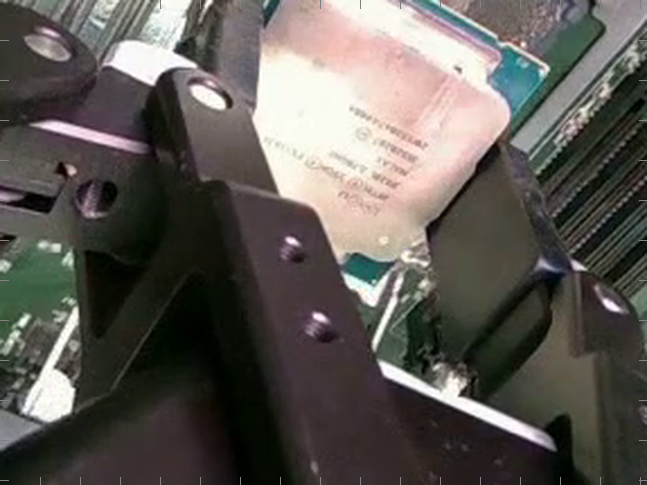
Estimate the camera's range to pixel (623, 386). 4.0 in
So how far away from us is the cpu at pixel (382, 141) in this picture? 6.0 in
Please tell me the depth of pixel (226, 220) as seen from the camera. 3.5 in
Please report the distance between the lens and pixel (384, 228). 6.5 in
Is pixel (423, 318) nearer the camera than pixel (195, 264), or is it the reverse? pixel (195, 264)
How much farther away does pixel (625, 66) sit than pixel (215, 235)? 3.6 in
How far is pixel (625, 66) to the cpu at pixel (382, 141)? 2.4 in
